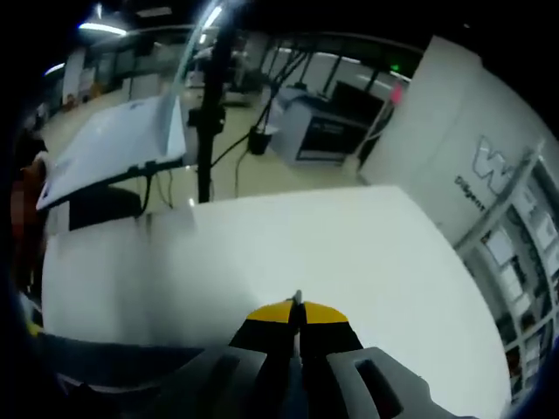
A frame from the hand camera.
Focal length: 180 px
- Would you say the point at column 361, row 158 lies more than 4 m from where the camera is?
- no
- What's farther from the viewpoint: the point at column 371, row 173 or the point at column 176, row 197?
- the point at column 371, row 173
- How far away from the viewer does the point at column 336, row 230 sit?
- about 0.38 m
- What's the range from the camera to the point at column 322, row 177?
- about 2.13 m
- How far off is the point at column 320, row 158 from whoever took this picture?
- about 2.09 m
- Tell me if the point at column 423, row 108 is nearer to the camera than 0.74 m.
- no
